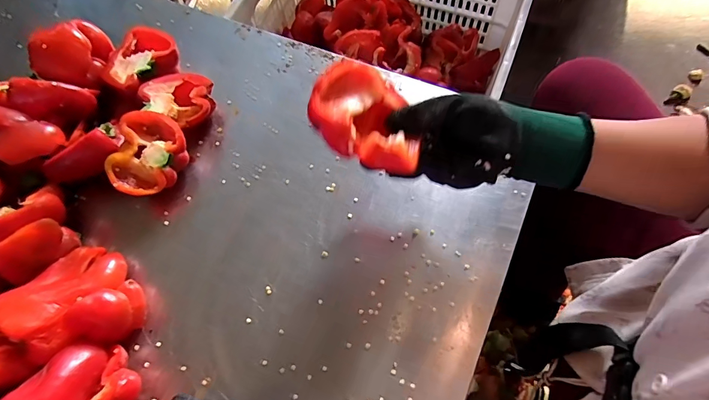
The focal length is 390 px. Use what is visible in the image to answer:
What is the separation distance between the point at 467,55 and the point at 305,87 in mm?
445

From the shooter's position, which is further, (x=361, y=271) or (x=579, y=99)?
(x=579, y=99)

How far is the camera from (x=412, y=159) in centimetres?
33.6

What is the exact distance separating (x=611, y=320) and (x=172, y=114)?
52.1 centimetres

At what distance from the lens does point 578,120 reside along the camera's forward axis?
1.101 feet

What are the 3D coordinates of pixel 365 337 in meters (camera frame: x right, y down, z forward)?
(0.011, 0.142, 0.397)

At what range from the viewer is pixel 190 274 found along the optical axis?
43.5 centimetres

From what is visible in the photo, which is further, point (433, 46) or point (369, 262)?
point (433, 46)

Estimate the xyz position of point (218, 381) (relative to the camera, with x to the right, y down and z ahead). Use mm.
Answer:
(-139, 185, 393)

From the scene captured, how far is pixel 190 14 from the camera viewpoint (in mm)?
586

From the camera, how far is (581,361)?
338 mm

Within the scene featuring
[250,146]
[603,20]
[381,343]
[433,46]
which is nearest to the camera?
[381,343]

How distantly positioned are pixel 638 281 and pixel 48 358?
0.57 metres

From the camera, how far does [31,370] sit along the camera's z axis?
37.6cm

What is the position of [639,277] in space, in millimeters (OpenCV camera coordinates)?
(276, 76, 372)

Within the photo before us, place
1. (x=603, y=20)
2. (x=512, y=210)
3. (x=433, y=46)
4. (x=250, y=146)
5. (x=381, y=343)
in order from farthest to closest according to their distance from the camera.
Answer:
(x=603, y=20)
(x=433, y=46)
(x=250, y=146)
(x=512, y=210)
(x=381, y=343)

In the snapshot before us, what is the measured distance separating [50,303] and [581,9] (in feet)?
3.77

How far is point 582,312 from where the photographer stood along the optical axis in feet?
1.22

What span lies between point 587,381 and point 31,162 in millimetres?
631

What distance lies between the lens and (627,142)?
323 mm

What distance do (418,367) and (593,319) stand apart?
17.1 cm

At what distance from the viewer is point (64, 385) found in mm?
345

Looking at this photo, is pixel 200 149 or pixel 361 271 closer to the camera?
pixel 361 271
